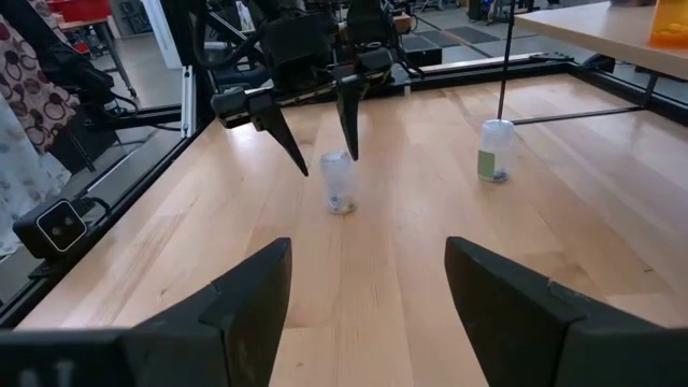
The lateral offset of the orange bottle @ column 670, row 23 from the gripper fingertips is two hundred nine millimetres to the right.
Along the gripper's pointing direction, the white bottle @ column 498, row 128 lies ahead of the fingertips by two hundred sixty-seven millimetres.
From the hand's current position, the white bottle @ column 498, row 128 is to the right.
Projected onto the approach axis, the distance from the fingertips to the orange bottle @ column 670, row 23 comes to one hundred sixty-one millimetres.
